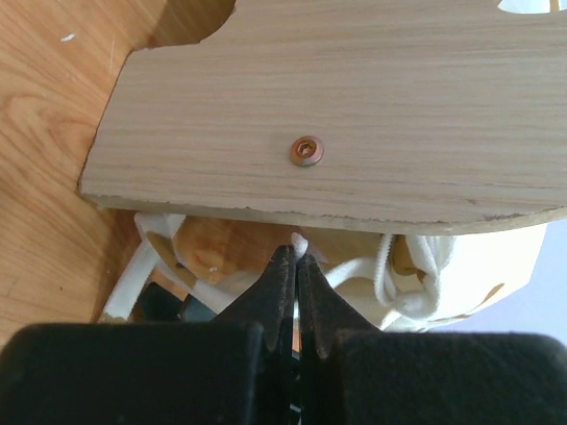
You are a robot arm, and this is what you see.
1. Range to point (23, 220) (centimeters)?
15.0 centimeters
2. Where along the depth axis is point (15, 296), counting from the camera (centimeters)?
14.9 centimeters
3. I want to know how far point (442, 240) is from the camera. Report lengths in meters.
0.147 meters
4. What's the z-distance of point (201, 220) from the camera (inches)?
10.4 inches
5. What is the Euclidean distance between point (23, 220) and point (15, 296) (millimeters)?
28 millimeters
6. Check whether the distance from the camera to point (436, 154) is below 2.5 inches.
no
